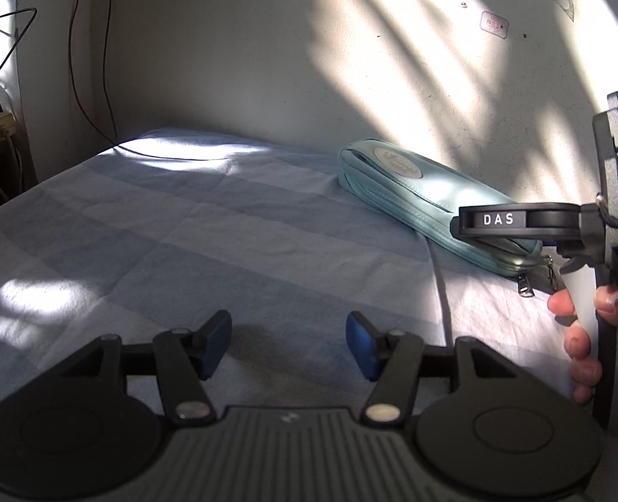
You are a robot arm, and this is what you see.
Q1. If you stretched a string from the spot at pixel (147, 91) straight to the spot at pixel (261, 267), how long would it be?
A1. roughly 0.377m

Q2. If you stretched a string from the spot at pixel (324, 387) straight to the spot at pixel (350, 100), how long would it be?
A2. roughly 0.319m

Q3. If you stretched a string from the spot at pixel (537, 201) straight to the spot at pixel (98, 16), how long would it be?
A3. roughly 0.700m

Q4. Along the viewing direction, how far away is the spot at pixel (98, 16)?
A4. roughly 0.320m

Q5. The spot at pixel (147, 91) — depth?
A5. roughly 0.396m

